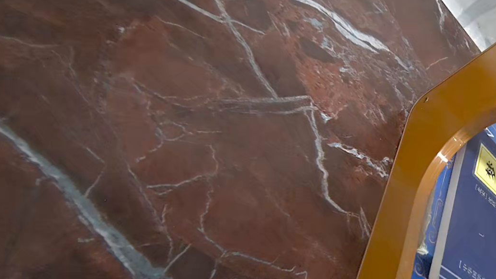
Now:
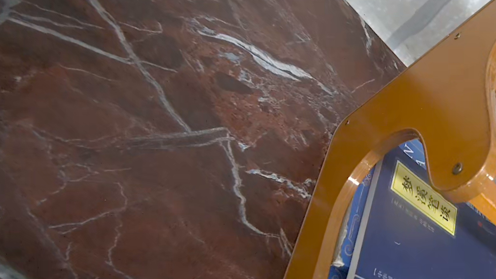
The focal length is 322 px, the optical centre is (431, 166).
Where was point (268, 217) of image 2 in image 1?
[348, 194]
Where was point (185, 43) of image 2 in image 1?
[272, 5]
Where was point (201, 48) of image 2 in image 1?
[287, 11]
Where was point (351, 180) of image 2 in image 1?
[442, 158]
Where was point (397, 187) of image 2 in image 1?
[481, 173]
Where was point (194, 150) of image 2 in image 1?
[280, 117]
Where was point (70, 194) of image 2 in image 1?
[166, 153]
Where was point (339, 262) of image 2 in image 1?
[423, 249]
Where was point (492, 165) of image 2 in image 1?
out of view
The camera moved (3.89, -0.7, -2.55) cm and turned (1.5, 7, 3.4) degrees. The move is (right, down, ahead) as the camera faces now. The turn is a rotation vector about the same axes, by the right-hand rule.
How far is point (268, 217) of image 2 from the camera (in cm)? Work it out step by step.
Match in image 1: (348, 194)
Lens distortion: small
Without the rotation = (348, 194) rotated by (-1.5, -7, -3.4) degrees = (306, 210)
Disparity in x = 306 - 268 = 38 px
Pixels from centre = 306 - 431 = -125 px
Depth = (focal length · move right - pixels from centre · move ahead) / disparity = (322 · 3.89 - (-125) · (-2.55)) / 38 = (1252.58 - 318.75) / 38 = 933.83 / 38 = 24.6 cm
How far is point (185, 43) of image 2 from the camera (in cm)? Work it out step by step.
Match in image 1: (272, 5)
Lens distortion: small, but non-square pixels can throw off triangulation
Depth by eye ≈ 23.9 cm
